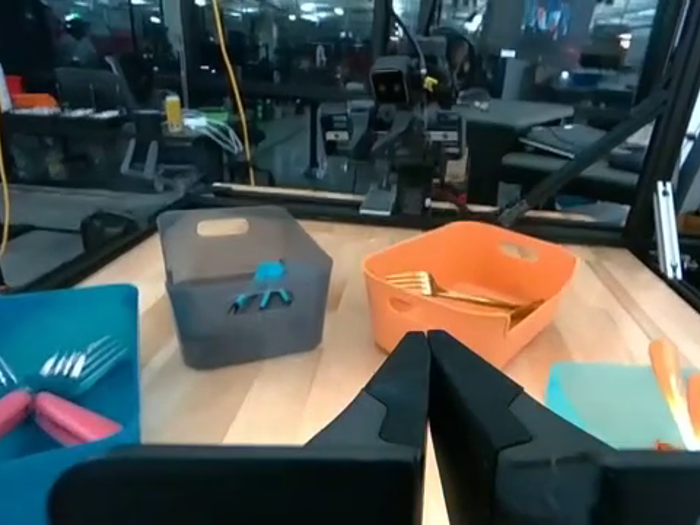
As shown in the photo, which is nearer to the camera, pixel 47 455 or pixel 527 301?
pixel 47 455

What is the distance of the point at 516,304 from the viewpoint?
514 millimetres

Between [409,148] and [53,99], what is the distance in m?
2.368

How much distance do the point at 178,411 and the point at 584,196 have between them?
93.0cm

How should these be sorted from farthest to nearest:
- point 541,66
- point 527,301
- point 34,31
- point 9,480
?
point 34,31 → point 541,66 → point 527,301 → point 9,480

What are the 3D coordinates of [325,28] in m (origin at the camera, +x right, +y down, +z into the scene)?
(-0.164, -1.644, 3.334)

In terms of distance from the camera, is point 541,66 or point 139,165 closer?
point 541,66

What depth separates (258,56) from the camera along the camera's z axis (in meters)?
3.476

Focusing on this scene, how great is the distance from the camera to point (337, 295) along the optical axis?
1.757ft

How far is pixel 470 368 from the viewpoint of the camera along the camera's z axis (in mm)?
82

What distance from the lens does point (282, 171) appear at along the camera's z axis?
12.314 ft

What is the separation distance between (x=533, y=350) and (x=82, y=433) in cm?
36.7

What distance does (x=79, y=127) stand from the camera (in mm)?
2031

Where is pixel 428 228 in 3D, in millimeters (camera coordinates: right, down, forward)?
(126, -55, 753)

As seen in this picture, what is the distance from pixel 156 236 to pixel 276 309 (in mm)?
347

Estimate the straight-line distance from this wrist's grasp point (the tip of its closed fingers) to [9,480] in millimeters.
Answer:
215

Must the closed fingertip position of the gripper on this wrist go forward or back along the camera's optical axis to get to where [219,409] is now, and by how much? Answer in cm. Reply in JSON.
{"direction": "forward", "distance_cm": 24.7}

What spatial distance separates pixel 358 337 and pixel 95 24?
3938 millimetres

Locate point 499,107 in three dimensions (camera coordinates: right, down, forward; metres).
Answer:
(0.399, -0.414, 1.236)

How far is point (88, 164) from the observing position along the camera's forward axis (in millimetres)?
3621

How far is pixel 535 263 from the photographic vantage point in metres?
0.498

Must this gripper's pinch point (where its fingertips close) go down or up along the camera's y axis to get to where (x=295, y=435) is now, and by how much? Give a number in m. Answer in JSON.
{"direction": "down", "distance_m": 0.101}

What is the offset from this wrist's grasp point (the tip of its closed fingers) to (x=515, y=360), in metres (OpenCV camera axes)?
(0.136, 0.071, 0.316)

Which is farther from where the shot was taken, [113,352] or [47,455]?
[113,352]

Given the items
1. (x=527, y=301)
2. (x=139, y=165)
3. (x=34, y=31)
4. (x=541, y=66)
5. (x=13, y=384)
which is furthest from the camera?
(x=34, y=31)

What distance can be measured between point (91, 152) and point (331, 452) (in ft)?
13.443

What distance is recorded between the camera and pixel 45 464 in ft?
0.723
